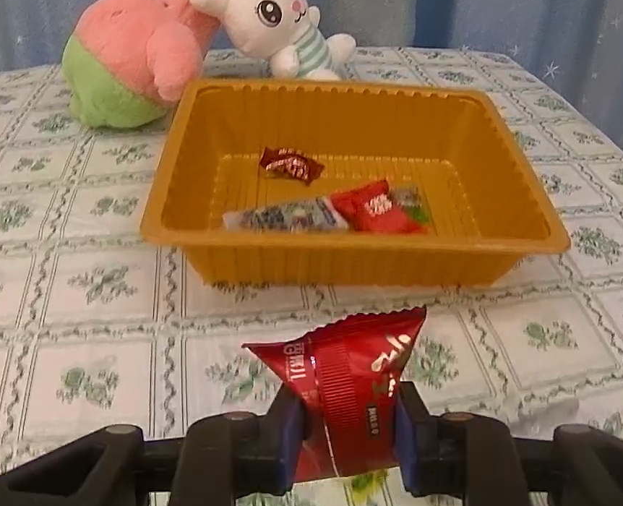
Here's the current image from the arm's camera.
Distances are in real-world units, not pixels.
pixel (198, 154) ↔ pixel (328, 502) distance: 0.275 metres
pixel (391, 262) depth: 0.340 metres
depth to pixel (389, 48): 0.741 metres
Distance (pixel (389, 48), pixel (209, 17)): 0.322 metres
less depth (pixel (198, 154) vs pixel (304, 361)): pixel (304, 361)
